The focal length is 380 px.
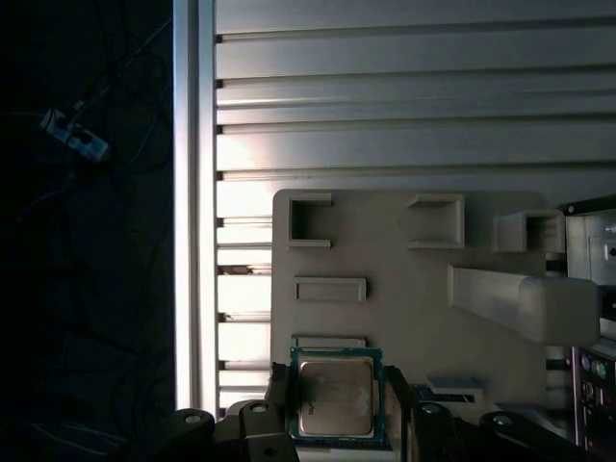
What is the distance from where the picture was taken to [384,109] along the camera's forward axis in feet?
1.039

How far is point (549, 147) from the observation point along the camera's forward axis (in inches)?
12.12

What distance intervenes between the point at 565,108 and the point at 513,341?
0.194 metres

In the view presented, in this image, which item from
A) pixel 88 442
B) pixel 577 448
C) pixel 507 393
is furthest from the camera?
pixel 88 442

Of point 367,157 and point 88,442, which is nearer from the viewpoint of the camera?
point 367,157

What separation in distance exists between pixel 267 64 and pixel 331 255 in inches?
6.73

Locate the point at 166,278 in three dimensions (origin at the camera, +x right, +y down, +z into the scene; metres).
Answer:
(-0.431, 0.129, 1.161)

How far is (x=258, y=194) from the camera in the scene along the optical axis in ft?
1.052

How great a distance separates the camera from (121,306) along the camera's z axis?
116.2 centimetres

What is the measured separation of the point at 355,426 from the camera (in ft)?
0.486

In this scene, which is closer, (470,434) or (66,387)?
(470,434)

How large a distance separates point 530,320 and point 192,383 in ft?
0.857

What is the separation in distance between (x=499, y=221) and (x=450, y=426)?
0.763 feet

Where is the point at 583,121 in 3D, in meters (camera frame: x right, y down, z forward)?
(0.225, -0.094, 0.308)

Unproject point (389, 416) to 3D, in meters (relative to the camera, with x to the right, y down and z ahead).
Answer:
(0.029, 0.065, 0.136)

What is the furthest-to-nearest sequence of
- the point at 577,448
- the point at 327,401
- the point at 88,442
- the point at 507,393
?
1. the point at 88,442
2. the point at 507,393
3. the point at 327,401
4. the point at 577,448

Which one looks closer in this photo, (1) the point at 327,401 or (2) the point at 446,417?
(2) the point at 446,417

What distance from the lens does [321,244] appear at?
273 millimetres

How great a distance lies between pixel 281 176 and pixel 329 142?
0.049 meters

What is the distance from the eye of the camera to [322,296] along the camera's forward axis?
300 mm

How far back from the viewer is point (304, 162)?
12.57 inches

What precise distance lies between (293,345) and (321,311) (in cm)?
3.5

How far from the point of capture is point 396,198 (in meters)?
0.306
